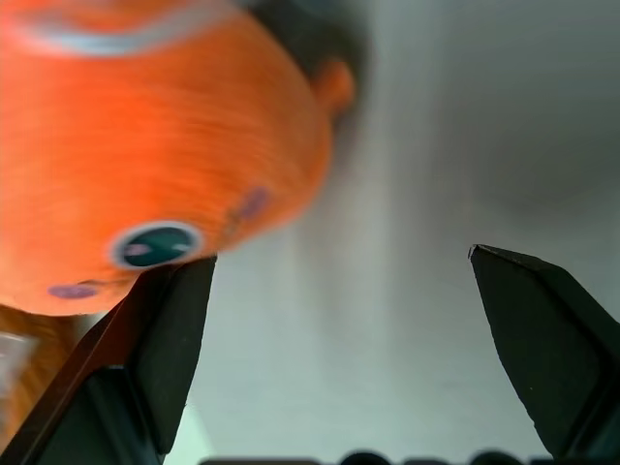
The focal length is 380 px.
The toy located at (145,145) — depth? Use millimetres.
67 mm.
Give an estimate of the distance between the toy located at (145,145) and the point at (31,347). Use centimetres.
24.8 cm.
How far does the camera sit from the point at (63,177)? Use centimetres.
6.5 cm.
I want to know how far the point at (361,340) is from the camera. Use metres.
0.150 m.
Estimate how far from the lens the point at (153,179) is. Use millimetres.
69 mm.
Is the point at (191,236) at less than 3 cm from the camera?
No.
